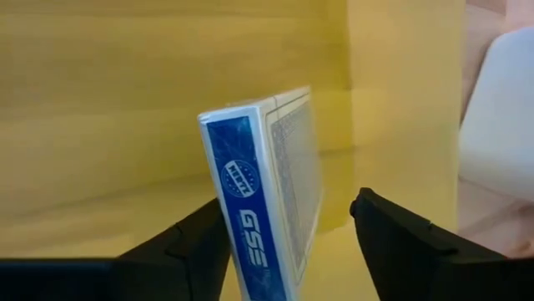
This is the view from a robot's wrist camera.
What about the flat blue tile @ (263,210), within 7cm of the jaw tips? Yes.
